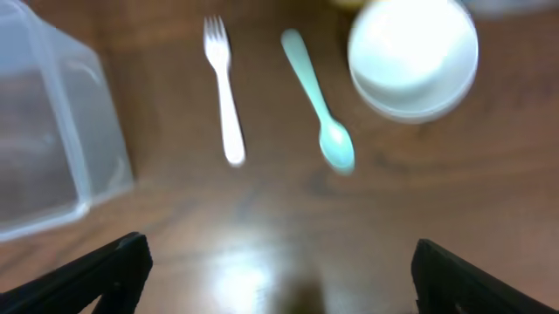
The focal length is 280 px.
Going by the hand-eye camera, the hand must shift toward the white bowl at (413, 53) up.
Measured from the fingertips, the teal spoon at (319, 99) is 234 millimetres away.
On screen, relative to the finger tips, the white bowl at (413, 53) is higher.
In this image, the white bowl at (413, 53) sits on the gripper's right.
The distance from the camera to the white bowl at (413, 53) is 302 millimetres.
